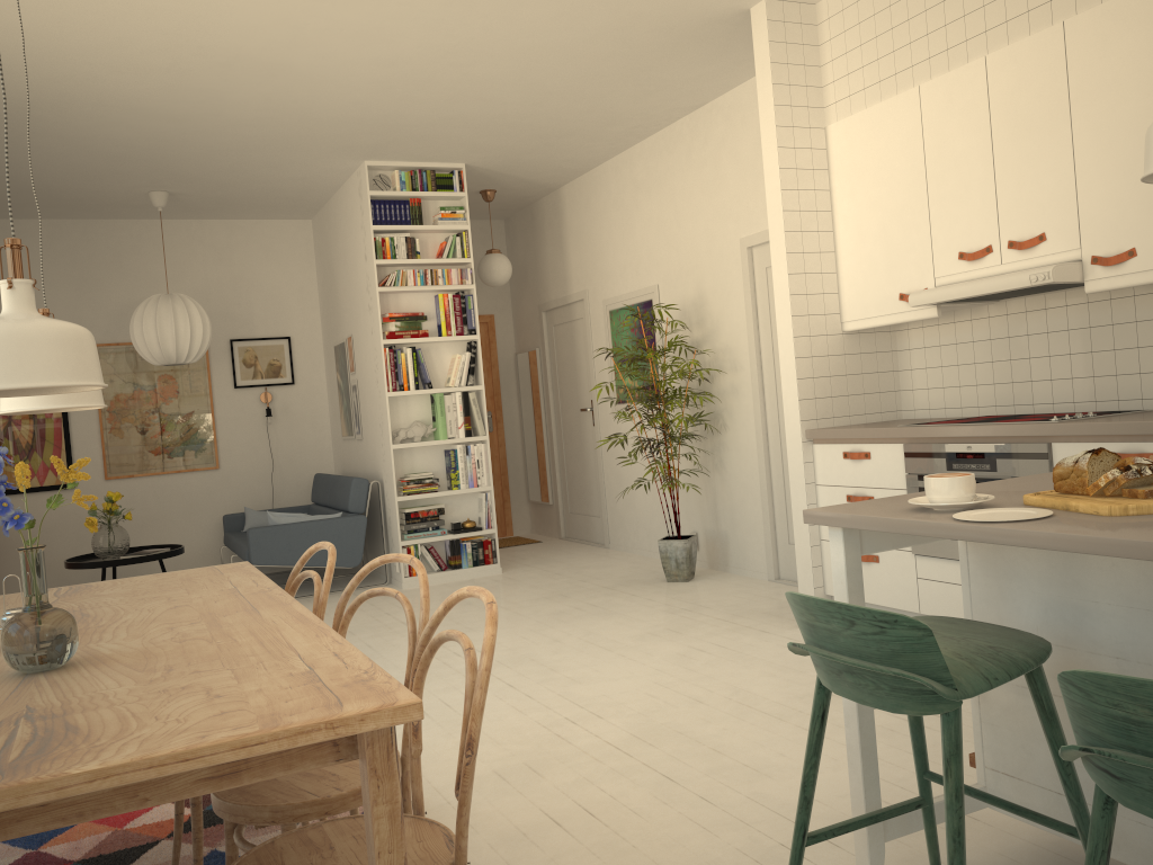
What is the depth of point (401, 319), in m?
6.915
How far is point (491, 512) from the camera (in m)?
7.139
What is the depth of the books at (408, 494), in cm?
692.0
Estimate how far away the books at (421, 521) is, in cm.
693.5
